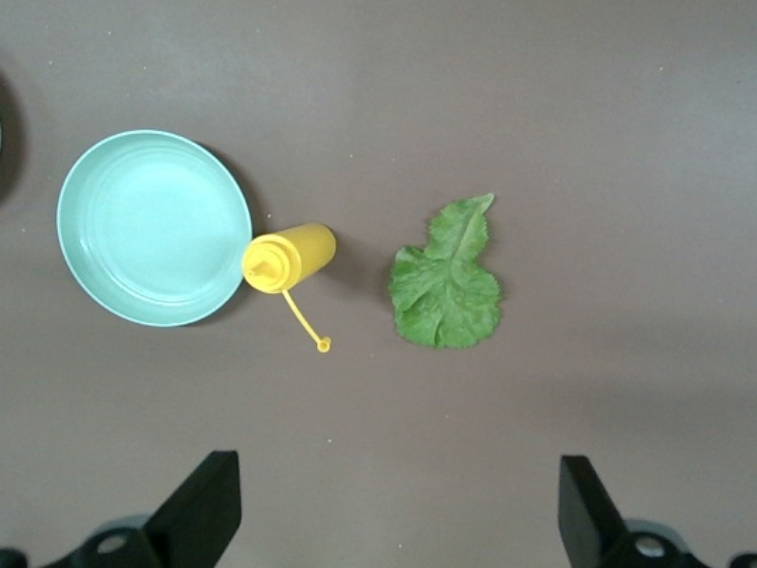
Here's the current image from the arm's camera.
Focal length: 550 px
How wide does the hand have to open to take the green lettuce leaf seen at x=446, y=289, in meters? 0.097 meters.
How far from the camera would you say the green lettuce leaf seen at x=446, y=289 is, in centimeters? 56.4 centimeters.
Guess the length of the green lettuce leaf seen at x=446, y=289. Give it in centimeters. 14.5 centimeters.
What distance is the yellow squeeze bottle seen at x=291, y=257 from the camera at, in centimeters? 42.4 centimeters.
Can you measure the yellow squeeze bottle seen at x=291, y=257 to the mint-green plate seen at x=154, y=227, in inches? 9.1 inches.
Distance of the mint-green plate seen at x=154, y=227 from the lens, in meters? 0.564 meters.
